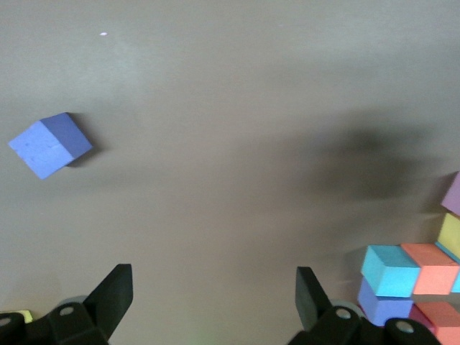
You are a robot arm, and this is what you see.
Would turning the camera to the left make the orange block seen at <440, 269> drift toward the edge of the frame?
yes
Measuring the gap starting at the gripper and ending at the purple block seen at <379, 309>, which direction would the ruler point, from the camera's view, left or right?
right
